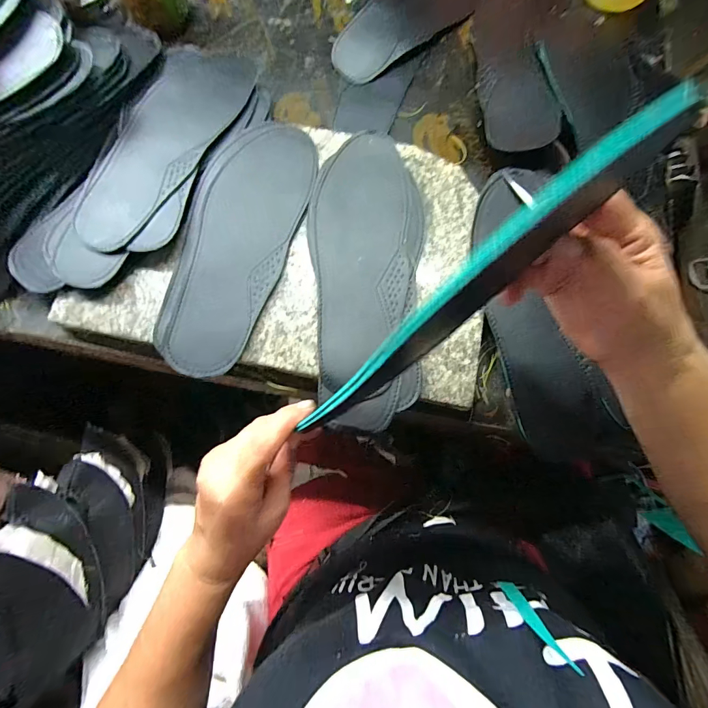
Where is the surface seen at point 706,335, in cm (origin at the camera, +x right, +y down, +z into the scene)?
(84.0, -4.4, 88.9)

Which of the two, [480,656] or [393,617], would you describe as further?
[393,617]

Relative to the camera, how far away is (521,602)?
0.258 meters

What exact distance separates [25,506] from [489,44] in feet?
2.505

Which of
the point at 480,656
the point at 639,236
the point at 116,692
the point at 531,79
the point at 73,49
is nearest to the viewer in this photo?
the point at 639,236

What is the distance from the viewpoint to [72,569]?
43.3 cm

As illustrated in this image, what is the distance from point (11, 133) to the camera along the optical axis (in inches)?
13.48

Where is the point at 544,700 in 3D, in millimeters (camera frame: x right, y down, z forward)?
(97, 176, 189)

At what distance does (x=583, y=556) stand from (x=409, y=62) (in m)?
0.603

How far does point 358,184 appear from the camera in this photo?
0.378 metres

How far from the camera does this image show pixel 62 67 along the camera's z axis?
1.160 ft

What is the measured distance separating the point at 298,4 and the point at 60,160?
0.364 meters

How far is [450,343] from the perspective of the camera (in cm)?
35.0

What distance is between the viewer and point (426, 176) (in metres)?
0.398

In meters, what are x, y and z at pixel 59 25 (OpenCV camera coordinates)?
(-0.273, -0.304, 0.345)

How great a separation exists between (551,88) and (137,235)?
46.2 centimetres

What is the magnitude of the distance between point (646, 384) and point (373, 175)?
0.299 m

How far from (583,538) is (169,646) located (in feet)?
1.322

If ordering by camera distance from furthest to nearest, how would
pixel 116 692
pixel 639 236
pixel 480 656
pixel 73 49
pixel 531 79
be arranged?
1. pixel 531 79
2. pixel 73 49
3. pixel 116 692
4. pixel 480 656
5. pixel 639 236

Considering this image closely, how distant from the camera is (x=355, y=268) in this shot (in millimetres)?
355

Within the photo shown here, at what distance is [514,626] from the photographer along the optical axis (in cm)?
23.4

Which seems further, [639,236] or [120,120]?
[120,120]

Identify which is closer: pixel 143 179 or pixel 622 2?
pixel 143 179
